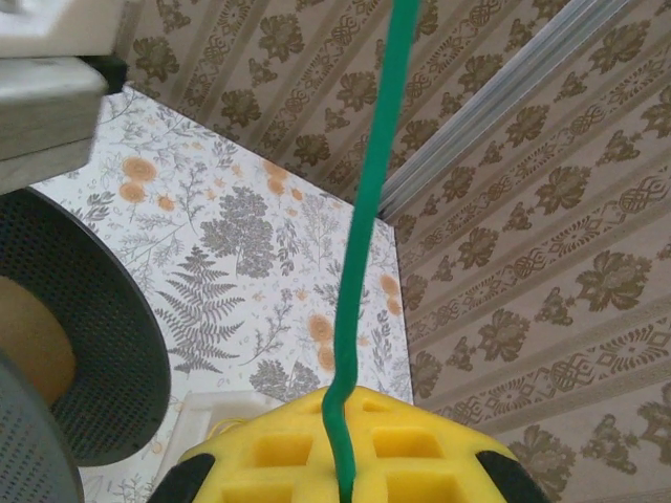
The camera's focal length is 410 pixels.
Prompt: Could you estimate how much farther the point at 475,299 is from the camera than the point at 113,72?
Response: Estimated 453 mm.

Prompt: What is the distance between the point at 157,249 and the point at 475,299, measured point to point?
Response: It comes to 404 mm.

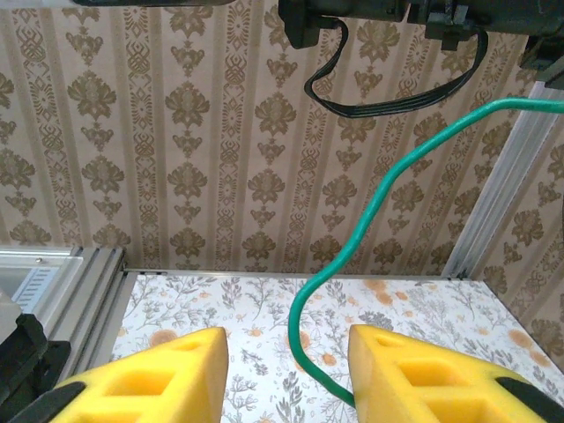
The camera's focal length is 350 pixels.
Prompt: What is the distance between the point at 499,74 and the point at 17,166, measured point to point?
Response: It comes to 817 mm.

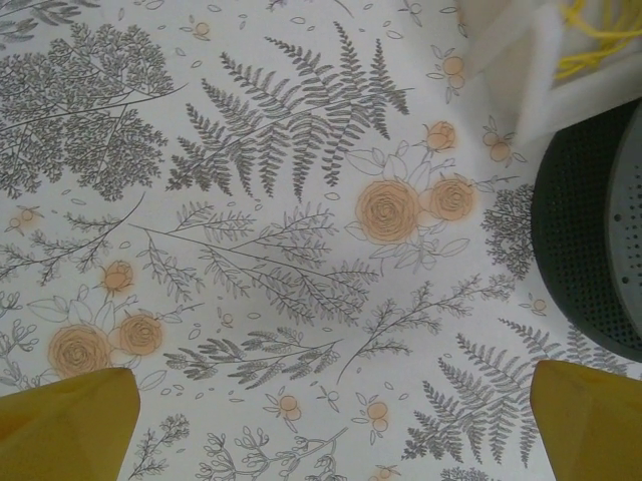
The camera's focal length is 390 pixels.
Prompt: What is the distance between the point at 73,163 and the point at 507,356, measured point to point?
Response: It comes to 302 mm.

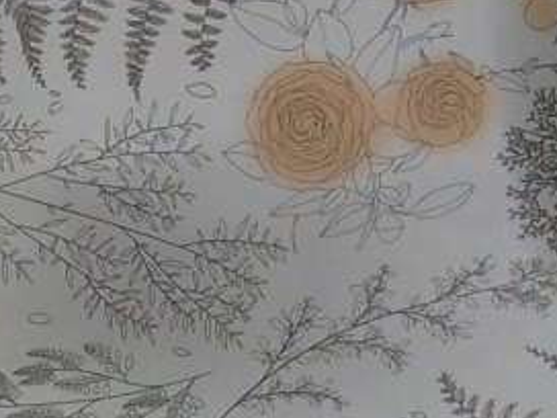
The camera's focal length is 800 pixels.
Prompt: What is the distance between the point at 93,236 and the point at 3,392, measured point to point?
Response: It comes to 60 mm.

